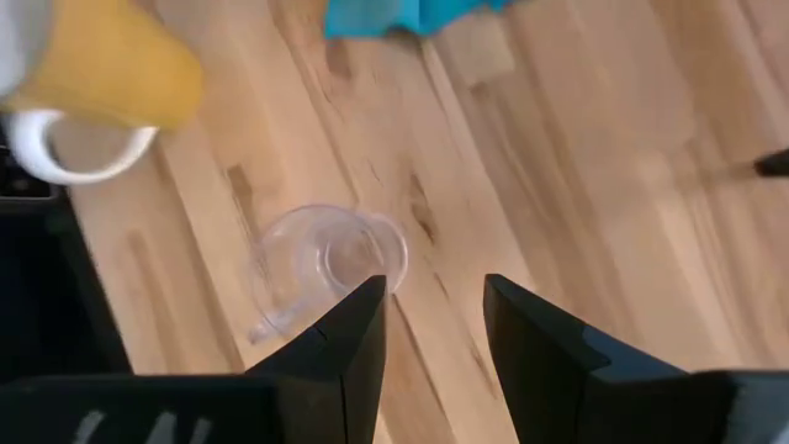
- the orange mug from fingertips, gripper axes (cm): left by 17.6, then up by 6.0, then forward by 13.5
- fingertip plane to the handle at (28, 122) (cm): 11.8
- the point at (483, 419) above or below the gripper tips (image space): below
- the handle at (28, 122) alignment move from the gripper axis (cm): left by 20.7, then up by 3.2
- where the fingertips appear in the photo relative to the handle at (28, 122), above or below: below
